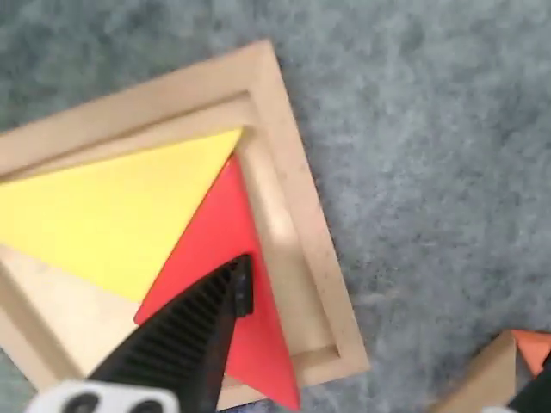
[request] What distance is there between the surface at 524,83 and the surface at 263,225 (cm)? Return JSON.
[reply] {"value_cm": 9.3}
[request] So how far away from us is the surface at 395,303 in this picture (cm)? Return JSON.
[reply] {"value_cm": 15.4}
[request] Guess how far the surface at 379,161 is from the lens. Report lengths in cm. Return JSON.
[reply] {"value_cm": 12.9}
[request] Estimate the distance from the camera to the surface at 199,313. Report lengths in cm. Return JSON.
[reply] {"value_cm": 9.8}
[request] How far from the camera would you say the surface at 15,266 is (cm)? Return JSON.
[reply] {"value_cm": 13.3}
